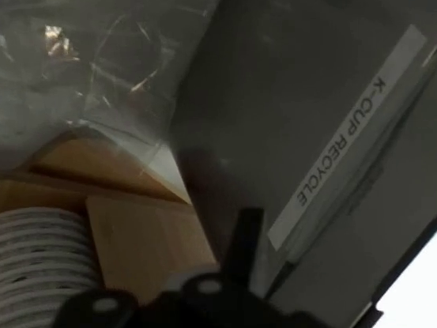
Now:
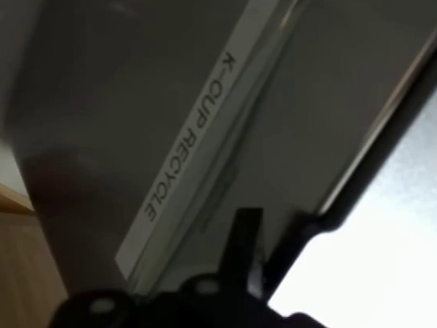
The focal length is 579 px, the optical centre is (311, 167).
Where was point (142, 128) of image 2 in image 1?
[303, 138]
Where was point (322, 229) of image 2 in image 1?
out of view
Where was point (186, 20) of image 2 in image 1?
[345, 56]
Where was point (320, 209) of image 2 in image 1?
out of view
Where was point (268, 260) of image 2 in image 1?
[409, 244]
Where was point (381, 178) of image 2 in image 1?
out of view
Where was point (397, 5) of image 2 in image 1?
out of view
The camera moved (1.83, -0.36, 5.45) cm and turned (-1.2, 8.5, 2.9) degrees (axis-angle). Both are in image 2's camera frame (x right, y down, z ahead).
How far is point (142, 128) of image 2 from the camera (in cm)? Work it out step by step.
Match in image 1: (303, 138)
Lens distortion: small
Corrected for the turn = (303, 138) rotated by (1.2, -8.5, -2.9) degrees = (214, 128)
Parallax in x = 214 − 142 = 72 px
Pixels from centre = 214 − 311 = -97 px
Depth = (focal length × move right − pixels from centre × move ahead) ÷ parallax = (579 × 1.83 − (-97) × 5.45) ÷ 72 = (1059.57 − (-528.65)) ÷ 72 = 1588.22 ÷ 72 = 22.1 cm
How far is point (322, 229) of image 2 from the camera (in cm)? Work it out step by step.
Match in image 1: out of view, so can't triangulate
Depth by eye ≈ 15.8 cm
